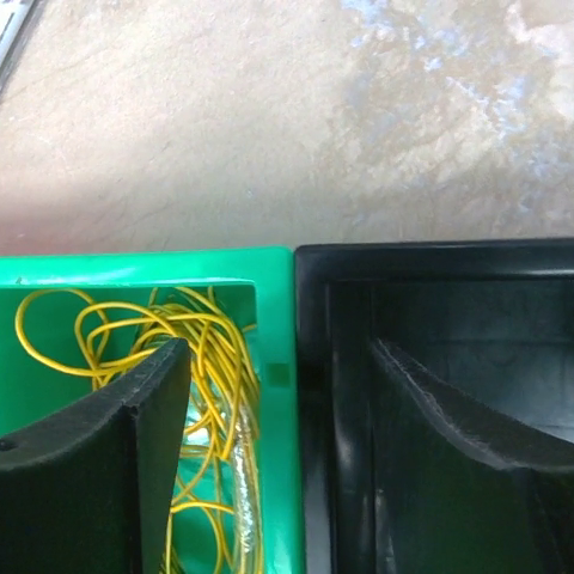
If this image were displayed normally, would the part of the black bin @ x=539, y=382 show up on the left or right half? right
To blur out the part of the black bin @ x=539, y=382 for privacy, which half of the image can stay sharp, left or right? left
